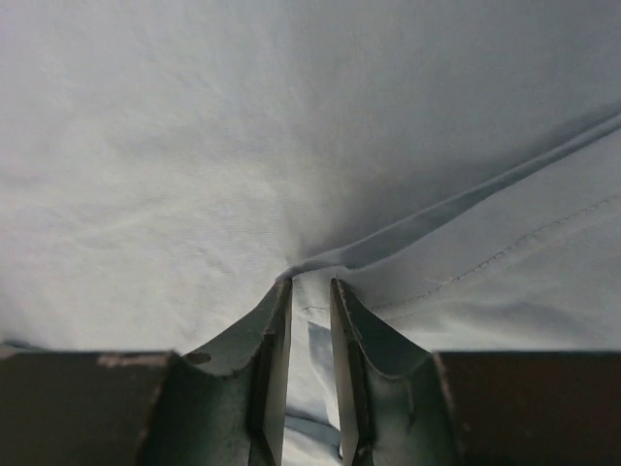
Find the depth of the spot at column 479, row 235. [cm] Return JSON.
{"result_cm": 12.8}

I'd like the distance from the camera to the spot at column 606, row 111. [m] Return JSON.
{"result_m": 0.101}

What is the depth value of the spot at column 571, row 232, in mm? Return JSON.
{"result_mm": 117}

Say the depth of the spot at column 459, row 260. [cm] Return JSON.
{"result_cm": 13.3}

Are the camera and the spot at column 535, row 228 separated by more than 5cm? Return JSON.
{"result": true}

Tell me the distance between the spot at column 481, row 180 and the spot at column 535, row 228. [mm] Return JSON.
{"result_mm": 23}

